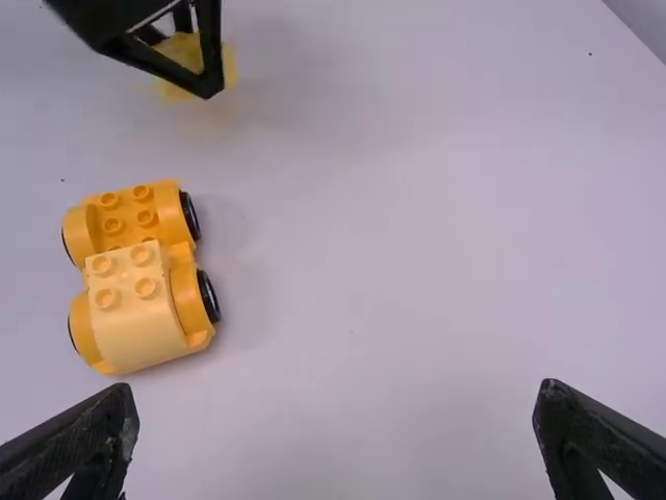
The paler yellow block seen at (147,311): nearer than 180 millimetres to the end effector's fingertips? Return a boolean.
True
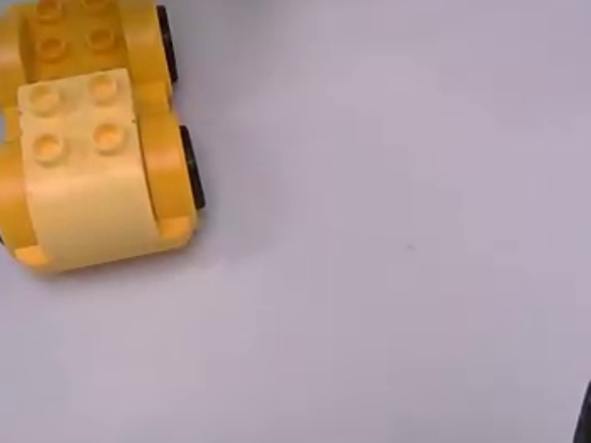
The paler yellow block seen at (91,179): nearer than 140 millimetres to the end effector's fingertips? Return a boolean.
True
